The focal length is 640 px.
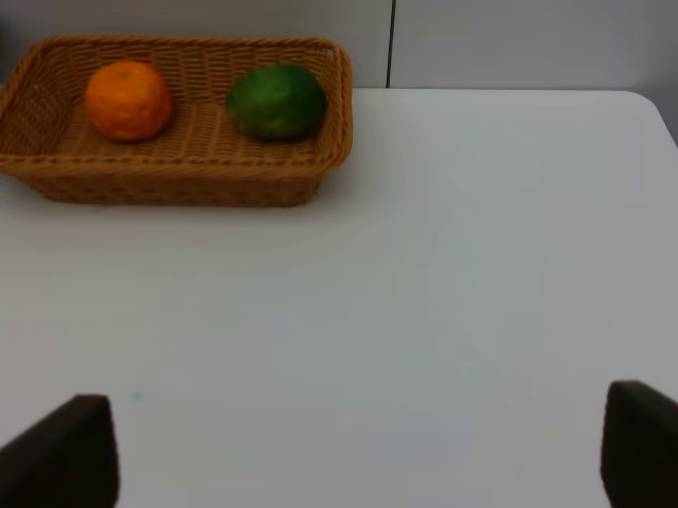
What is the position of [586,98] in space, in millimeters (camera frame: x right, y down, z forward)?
(247, -159, 658)

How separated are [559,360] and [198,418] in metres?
0.245

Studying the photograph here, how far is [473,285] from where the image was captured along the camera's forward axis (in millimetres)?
490

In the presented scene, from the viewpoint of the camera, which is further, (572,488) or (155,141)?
(155,141)

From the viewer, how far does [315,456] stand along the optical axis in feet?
1.299

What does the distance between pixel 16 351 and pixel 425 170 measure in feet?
1.167

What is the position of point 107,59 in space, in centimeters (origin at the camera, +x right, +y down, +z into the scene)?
(-22.5, -18.8, 62.6)

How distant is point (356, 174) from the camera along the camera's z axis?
1.887 ft

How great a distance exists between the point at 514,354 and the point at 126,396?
261 millimetres

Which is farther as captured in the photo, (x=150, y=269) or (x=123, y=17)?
(x=123, y=17)

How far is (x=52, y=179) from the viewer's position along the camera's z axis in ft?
1.655

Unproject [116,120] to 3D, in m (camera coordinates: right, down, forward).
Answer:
(-0.195, -0.117, 0.561)

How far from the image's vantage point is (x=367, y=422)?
412mm

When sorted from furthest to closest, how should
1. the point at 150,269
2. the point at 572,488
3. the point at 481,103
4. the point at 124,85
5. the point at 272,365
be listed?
the point at 481,103, the point at 124,85, the point at 150,269, the point at 272,365, the point at 572,488

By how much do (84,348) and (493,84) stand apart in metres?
0.461

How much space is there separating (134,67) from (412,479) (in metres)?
0.423

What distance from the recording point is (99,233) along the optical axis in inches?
20.48

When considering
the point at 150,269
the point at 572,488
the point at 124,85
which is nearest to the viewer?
the point at 572,488

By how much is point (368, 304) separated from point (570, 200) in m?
0.210

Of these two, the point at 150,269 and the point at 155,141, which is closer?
the point at 150,269

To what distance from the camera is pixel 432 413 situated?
417 mm

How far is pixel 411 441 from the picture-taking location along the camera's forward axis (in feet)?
1.323

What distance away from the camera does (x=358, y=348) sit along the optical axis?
450mm
